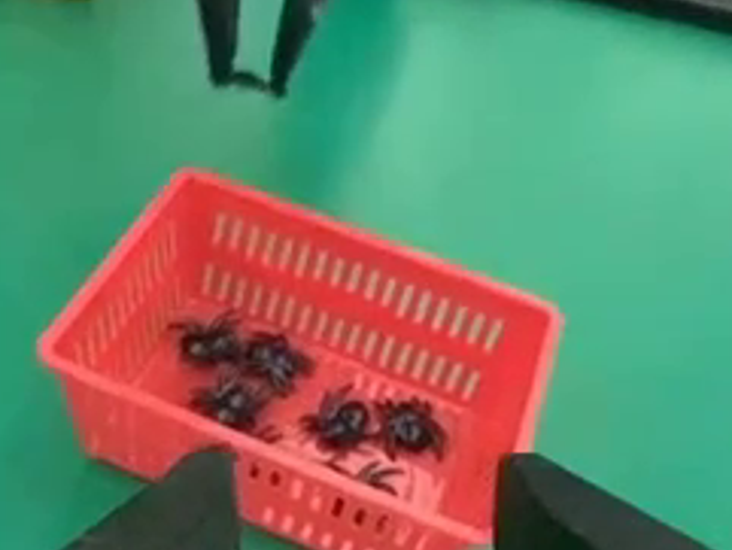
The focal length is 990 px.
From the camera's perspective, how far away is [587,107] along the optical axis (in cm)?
60.8

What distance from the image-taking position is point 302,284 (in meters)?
0.387

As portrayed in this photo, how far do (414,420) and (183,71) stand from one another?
0.260 m

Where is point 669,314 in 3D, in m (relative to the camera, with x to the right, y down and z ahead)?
(0.143, 0.019, 0.481)

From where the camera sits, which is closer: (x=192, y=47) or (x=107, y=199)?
(x=107, y=199)

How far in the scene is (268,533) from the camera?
0.336 meters

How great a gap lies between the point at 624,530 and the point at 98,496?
0.909ft

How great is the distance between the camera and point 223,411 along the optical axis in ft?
1.186

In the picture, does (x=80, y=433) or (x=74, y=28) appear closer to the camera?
(x=80, y=433)

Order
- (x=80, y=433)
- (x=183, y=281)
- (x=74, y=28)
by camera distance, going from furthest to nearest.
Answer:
(x=74, y=28), (x=183, y=281), (x=80, y=433)

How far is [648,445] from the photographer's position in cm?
41.2

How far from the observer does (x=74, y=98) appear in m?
0.498

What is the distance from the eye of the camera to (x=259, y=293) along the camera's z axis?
39.4cm

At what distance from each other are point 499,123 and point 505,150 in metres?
0.025

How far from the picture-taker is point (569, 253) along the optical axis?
0.497m

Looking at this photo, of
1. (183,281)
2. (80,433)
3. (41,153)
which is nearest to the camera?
(80,433)

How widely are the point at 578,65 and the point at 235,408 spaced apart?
381mm

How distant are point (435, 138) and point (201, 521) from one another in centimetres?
47.6

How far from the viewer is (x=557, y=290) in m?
0.475

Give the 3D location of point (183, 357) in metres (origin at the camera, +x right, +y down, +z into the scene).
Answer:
(-0.072, 0.032, 0.380)

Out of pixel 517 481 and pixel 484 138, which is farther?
pixel 484 138

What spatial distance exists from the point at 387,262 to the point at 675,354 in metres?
0.163

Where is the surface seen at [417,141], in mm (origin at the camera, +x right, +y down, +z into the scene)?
(26, -71, 540)
